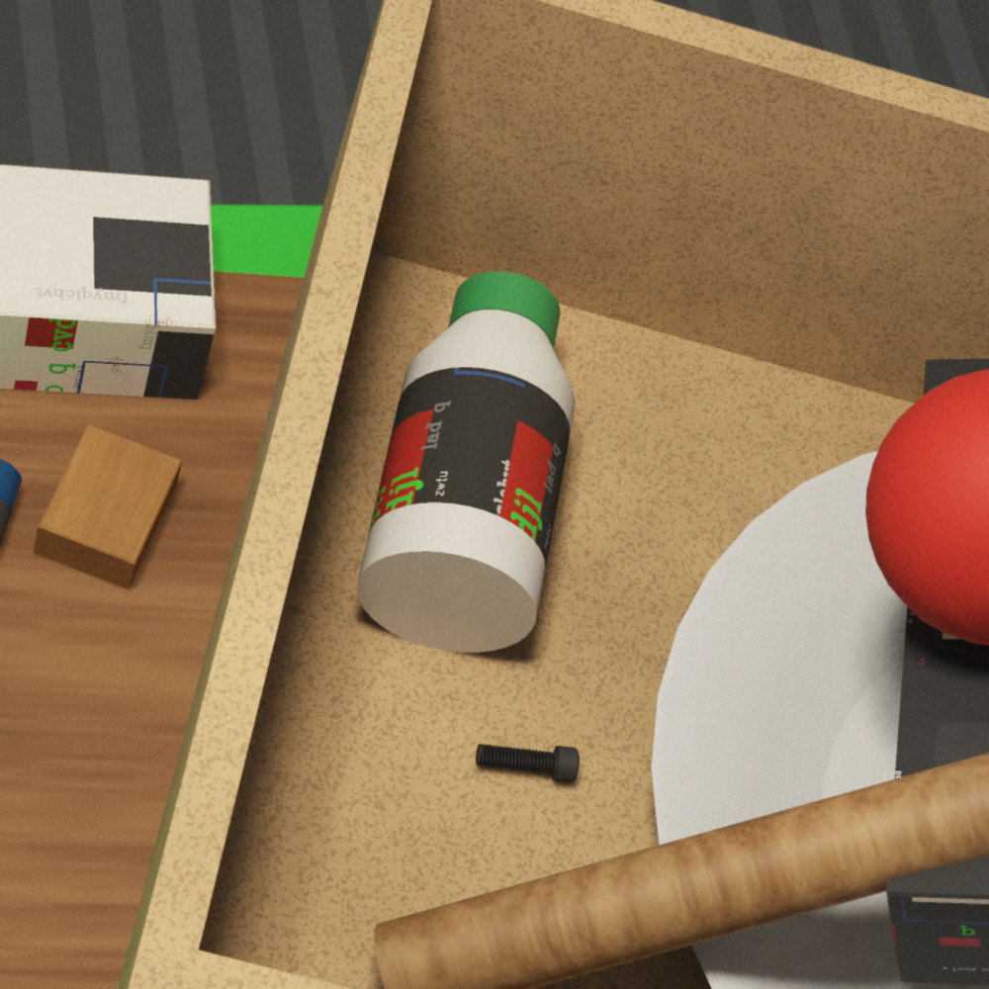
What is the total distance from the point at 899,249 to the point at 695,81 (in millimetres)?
83

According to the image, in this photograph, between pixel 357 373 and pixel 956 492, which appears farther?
pixel 357 373

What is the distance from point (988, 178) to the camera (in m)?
0.731

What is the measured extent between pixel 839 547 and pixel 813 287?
0.076 meters

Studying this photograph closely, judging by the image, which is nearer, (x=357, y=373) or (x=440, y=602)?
(x=440, y=602)

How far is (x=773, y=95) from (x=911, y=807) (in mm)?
195

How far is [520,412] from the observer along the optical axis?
2.368 feet

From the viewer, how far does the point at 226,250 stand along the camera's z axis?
2.592 feet

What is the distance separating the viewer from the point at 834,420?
80.5 centimetres

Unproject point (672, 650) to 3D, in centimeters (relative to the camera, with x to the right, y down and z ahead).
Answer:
(4.7, 4.1, 72.0)

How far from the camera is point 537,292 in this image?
75.6 cm

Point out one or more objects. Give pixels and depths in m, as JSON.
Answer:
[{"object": "bolt", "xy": [532, 761], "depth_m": 0.713}, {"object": "block", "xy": [107, 506], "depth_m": 0.718}]

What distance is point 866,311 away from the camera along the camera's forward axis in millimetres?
784

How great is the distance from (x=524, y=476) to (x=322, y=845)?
0.108m

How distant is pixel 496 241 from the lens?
0.786m

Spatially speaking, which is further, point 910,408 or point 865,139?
point 865,139

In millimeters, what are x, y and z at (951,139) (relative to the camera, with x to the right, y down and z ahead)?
(120, -93, 722)

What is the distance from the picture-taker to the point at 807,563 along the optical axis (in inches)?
29.67
